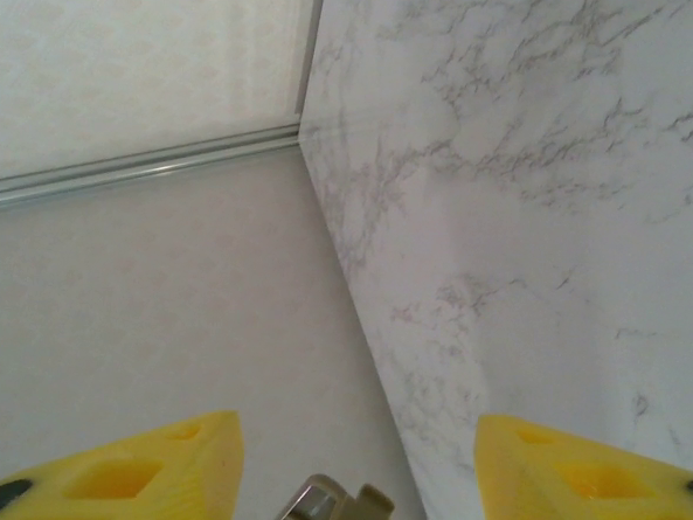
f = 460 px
Checking the surface at (512, 26) against the surface at (369, 105), the farther from the camera turns out to be the surface at (369, 105).
From the lens, the surface at (194, 257) is about 72 cm away.
Comparing how far the surface at (189, 288) and the surface at (385, 203) are from the camera, the farther is the surface at (189, 288).
The Euclidean distance from the surface at (512, 26) to the surface at (194, 257) measures 59 cm.
